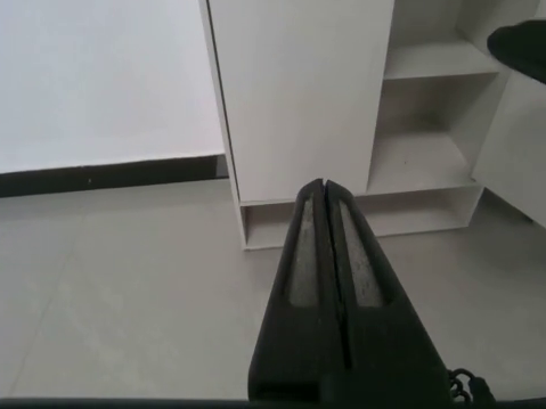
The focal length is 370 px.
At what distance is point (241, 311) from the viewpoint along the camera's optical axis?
0.75 m

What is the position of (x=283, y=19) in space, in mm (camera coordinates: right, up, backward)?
(14, 263, -533)

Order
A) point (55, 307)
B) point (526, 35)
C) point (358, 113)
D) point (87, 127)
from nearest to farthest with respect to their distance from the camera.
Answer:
point (526, 35), point (358, 113), point (55, 307), point (87, 127)

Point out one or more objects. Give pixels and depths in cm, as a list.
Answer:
- cabinet (307, 101): 61.7 cm

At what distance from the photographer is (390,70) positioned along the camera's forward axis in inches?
26.82

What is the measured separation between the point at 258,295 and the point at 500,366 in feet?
1.54

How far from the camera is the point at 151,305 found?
767 mm

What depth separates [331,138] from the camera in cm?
66.7

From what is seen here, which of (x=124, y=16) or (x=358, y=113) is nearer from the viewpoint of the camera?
(x=358, y=113)

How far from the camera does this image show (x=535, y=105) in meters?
0.62

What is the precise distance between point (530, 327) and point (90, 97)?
105.5 centimetres

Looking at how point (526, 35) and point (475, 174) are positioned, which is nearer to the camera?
point (526, 35)

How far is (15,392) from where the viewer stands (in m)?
0.64

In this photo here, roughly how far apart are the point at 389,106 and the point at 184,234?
59.5 cm

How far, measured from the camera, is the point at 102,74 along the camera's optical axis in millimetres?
850

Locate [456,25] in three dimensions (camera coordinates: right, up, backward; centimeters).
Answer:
(40.3, 39.5, -80.2)

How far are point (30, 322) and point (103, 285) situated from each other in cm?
14.4

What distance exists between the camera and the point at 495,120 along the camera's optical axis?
2.207ft
